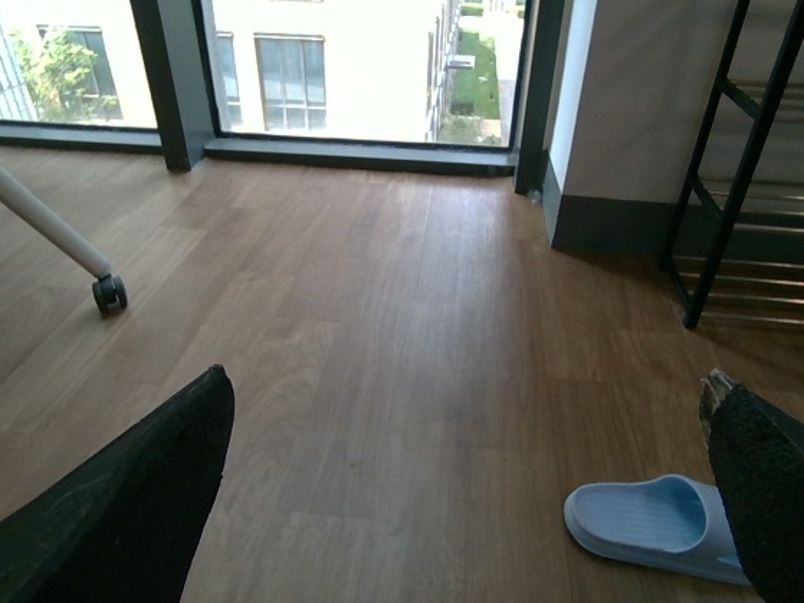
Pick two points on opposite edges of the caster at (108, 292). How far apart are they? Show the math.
True size ≈ 5.9 cm
Edges: (103, 278), (117, 313)
Apparent size = sqrt((117 - 103)^2 + (313 - 278)^2) = 38 px
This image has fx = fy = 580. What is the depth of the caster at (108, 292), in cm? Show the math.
Depth = focal length * true size / apparent size = 580 * 5.9 / 38 = 90.1 cm
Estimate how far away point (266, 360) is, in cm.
81.4
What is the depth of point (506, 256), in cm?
107.0
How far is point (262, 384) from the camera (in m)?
0.775
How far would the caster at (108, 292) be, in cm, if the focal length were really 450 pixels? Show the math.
Depth = focal length * true size / apparent size = 450 * 5.9 / 38 = 69.9 cm
